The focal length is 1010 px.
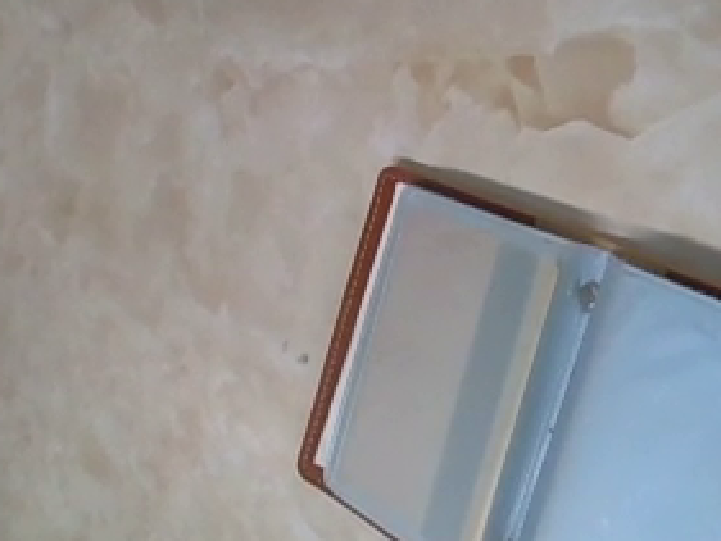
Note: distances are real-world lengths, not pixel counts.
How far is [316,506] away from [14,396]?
0.199 metres

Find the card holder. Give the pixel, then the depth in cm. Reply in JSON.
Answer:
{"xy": [614, 470], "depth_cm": 24.6}

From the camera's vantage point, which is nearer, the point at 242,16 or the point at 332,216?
the point at 332,216

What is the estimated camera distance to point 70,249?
43.8 cm

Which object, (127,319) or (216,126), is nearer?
(216,126)

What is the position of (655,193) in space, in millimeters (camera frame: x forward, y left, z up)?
(254, -74, 20)

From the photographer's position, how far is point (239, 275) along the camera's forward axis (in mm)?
361

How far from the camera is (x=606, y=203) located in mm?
264

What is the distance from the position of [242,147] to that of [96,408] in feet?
0.439

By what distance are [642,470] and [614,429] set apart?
11 millimetres

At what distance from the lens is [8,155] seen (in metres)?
0.480

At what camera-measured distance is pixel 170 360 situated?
0.387 meters

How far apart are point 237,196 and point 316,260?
4.8 centimetres

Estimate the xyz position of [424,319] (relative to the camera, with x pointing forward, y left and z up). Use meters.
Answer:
(0.289, -0.018, -0.013)

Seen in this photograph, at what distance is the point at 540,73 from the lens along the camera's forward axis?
0.278 metres

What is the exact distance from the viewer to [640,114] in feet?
0.844

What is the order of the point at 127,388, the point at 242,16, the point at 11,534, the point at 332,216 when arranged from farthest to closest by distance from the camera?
1. the point at 11,534
2. the point at 127,388
3. the point at 242,16
4. the point at 332,216

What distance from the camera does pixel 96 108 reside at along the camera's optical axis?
16.96 inches
